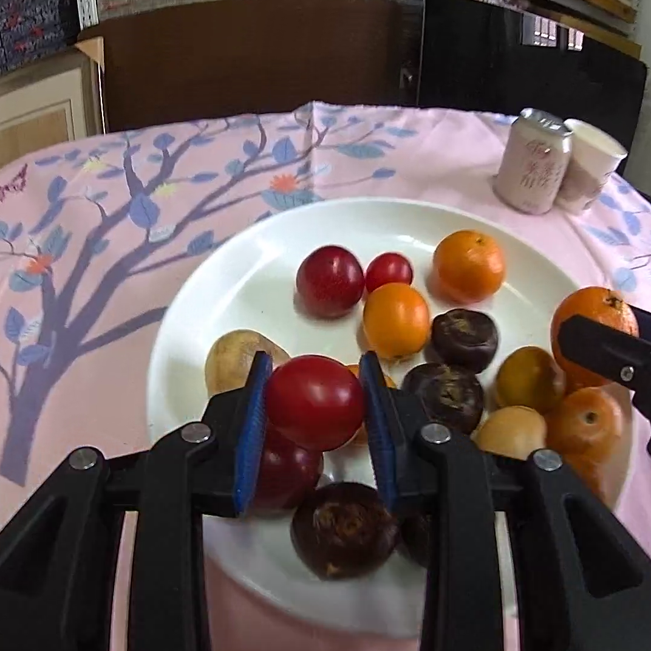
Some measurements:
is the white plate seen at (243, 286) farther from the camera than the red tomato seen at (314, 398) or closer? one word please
farther
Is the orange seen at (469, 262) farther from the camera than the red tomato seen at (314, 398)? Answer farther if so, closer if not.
farther
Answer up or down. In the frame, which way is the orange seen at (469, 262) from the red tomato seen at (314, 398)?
up
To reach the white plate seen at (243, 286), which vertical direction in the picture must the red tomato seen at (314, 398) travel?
up
